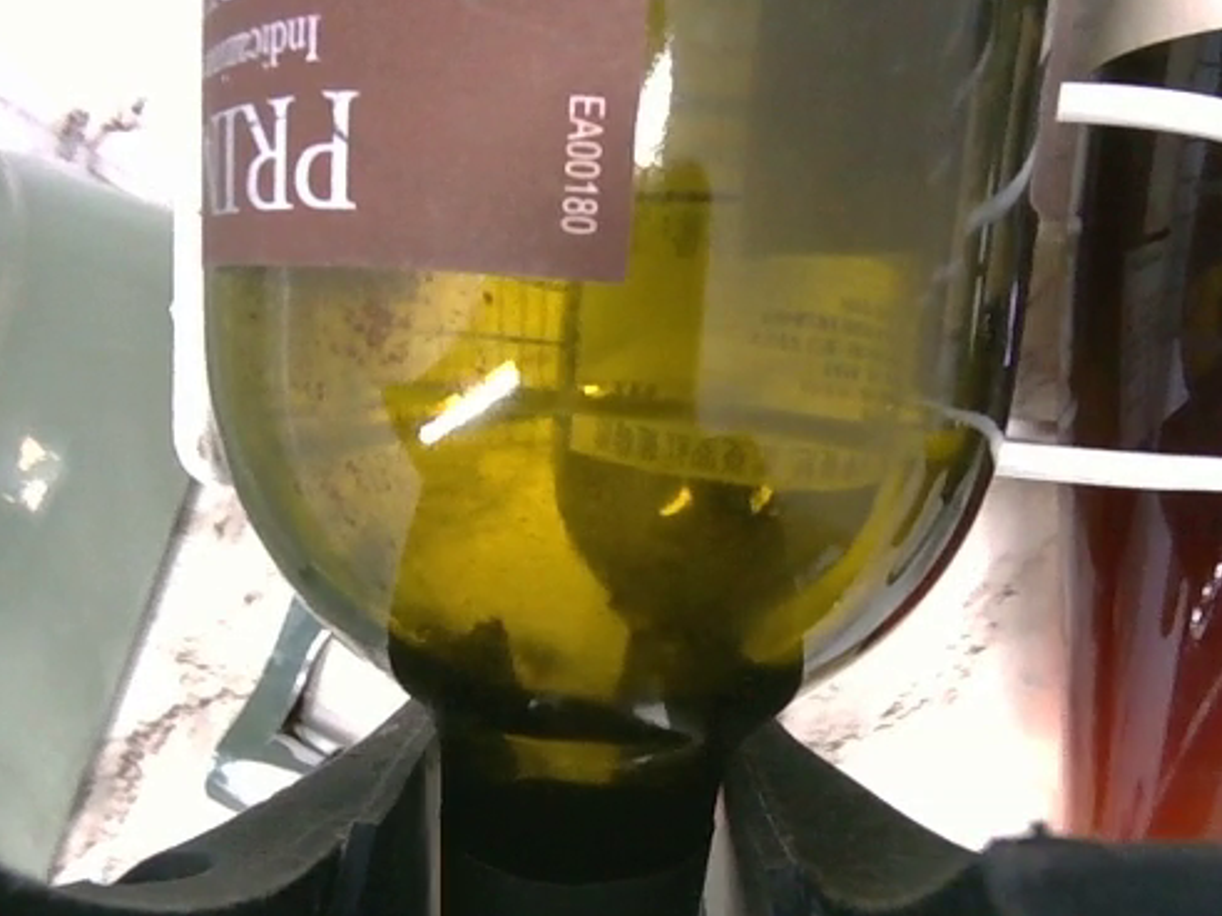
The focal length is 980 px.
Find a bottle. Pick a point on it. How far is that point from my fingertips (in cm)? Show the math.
Where the fingertips would meet: at (594, 685), depth ≈ 14.9 cm
Bottle: at (615, 262), depth ≈ 7.7 cm
Forward = object depth - fingertip depth = 7.7 - 14.9 = -7.2 cm
Right of the fingertips ≈ 0.5 cm
Down from the fingertips ≈ -4.3 cm
Distance = sqrt(forward^2 + right^2 + down^2) = sqrt((-7.2)^2 + 0.5^2 + (-4.3)^2) = 8.4 cm
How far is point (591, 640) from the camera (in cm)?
9.0
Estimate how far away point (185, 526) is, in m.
0.284
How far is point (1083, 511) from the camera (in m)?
0.181
